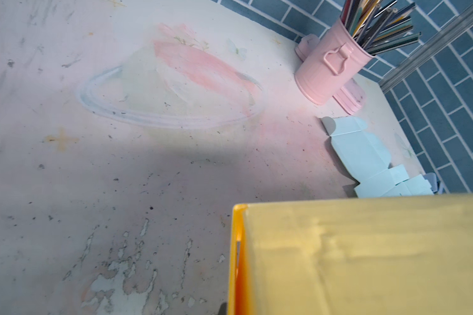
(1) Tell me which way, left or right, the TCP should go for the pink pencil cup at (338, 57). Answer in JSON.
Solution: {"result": "right"}
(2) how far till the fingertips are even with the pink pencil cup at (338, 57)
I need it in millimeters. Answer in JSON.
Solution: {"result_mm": 376}
